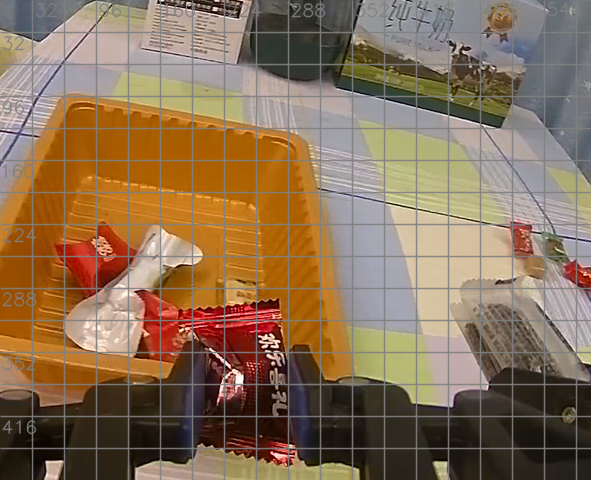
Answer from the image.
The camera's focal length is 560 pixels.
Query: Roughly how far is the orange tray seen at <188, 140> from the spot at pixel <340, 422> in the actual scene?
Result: 39.9 cm
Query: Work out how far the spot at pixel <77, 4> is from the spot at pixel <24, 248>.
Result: 95.8 cm
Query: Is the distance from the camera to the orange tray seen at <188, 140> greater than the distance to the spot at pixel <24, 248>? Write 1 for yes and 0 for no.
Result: 1
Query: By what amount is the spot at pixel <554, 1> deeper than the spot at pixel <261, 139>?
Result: 39.7 cm
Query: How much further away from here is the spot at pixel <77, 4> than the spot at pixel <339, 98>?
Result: 33.5 cm
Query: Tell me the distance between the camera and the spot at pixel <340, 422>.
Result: 10.0 cm
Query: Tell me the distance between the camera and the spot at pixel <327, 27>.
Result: 71.7 cm
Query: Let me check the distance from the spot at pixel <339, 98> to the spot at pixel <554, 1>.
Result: 49.0 cm
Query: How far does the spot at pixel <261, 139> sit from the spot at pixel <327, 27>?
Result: 31.8 cm
